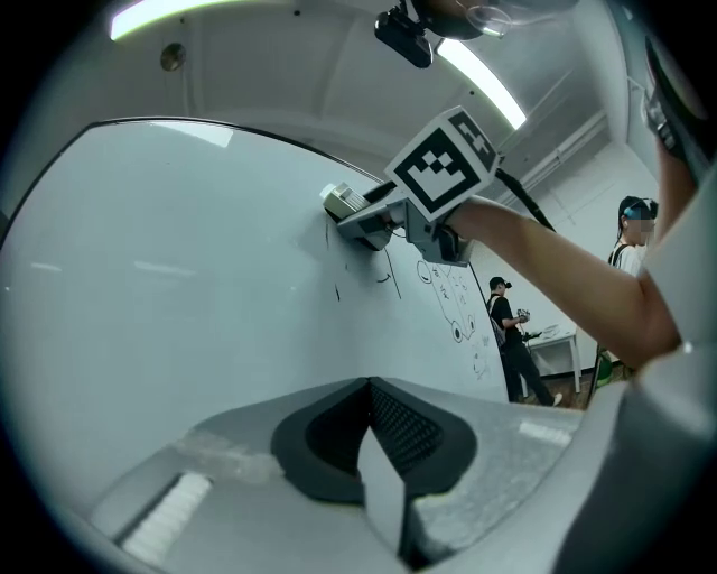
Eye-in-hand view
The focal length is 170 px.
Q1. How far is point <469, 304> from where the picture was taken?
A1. Approximately 0.454 metres.

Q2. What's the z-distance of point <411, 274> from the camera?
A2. Approximately 0.319 metres.

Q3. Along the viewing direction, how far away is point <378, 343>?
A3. Approximately 0.209 metres.

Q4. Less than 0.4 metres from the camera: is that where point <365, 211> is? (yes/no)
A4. Yes.

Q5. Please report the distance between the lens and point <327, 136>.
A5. Approximately 1.436 metres.

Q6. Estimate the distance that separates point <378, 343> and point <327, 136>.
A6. Approximately 2.147 metres.

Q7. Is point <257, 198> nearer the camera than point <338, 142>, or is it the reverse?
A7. Point <257, 198>.

